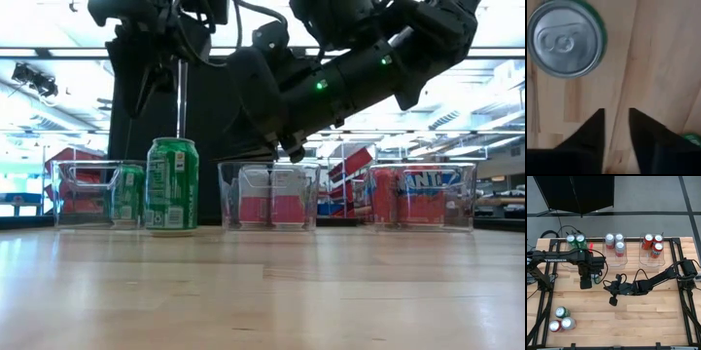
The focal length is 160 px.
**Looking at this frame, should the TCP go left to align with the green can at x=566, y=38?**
yes

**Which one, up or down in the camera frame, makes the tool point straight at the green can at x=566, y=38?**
Needs to go up.

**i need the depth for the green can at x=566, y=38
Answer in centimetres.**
Its depth is about 11.3 cm.

